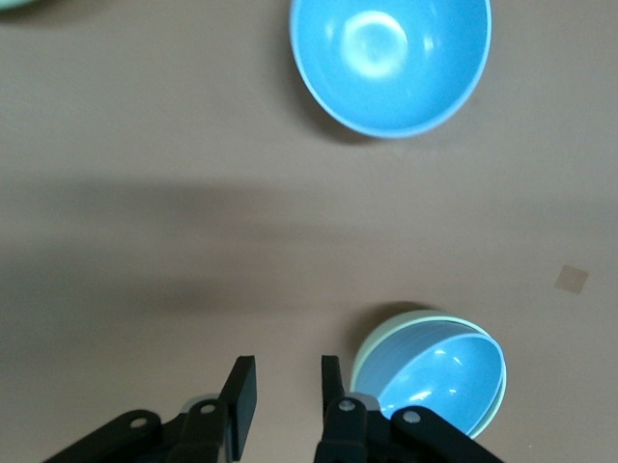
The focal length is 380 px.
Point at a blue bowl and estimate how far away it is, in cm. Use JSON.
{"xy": [439, 377], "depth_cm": 34.6}
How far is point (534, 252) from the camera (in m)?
0.349
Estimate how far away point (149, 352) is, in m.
0.339
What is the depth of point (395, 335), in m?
0.294
